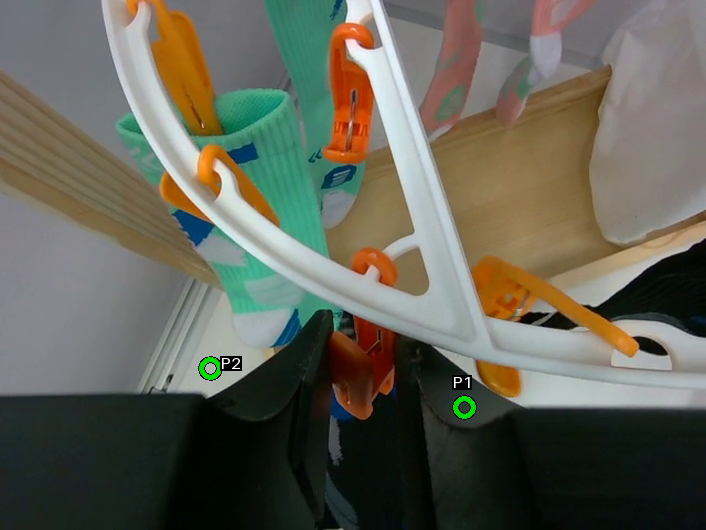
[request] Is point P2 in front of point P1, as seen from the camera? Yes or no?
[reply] No.
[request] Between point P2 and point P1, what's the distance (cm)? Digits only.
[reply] 52.8
